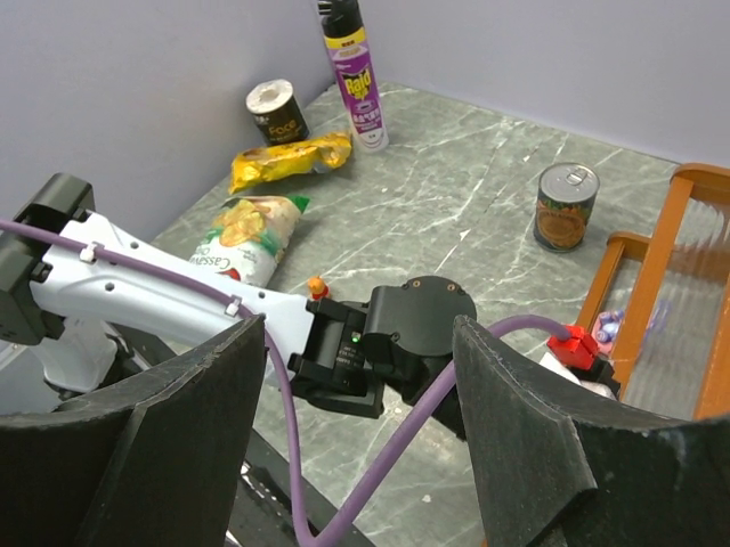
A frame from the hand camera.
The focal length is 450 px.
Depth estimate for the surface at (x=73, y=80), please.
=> 26.5 inches
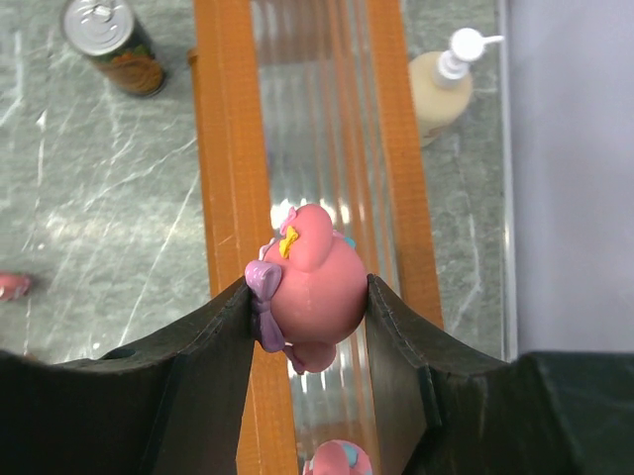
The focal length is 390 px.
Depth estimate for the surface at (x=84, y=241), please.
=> 19.1 inches
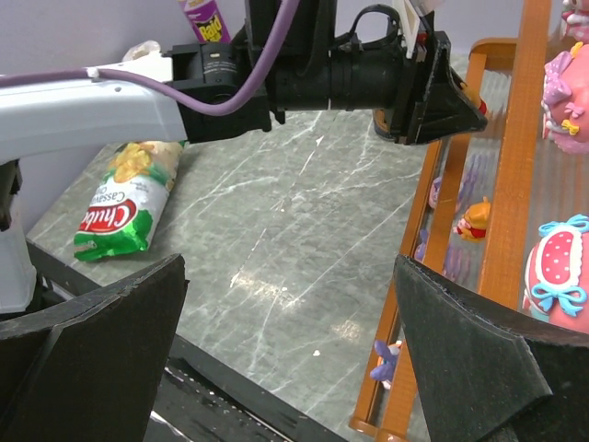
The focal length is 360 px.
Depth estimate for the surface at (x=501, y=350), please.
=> 2.7 inches
